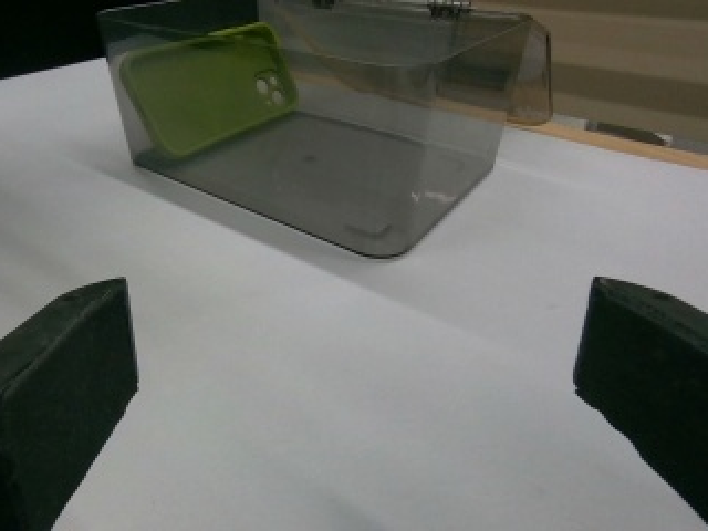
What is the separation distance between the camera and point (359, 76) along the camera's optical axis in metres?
0.208

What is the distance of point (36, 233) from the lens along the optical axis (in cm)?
26.1

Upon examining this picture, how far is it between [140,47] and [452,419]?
262 mm

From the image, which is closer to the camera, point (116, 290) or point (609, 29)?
point (116, 290)

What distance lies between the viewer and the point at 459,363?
0.202m

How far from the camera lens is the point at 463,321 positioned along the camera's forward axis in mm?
223

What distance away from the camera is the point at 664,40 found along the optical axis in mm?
1189

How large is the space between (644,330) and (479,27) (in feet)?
0.992

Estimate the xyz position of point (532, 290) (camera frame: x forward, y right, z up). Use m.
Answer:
(0.244, 0.087, -0.012)

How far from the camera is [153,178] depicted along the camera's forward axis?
322 millimetres

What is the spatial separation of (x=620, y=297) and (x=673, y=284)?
0.203m

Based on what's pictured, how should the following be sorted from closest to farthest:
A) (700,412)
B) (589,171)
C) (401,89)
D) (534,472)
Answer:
(700,412) < (534,472) < (401,89) < (589,171)

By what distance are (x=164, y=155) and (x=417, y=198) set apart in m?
0.174

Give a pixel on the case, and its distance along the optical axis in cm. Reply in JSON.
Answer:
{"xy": [211, 94], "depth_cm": 25.7}

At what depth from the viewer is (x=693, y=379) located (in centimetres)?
7.4

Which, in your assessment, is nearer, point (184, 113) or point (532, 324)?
point (532, 324)

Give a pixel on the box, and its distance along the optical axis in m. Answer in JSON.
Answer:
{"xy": [366, 180], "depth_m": 0.234}

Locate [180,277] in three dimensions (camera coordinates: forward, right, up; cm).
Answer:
(23.7, -8.8, -0.6)

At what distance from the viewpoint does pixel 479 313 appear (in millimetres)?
228
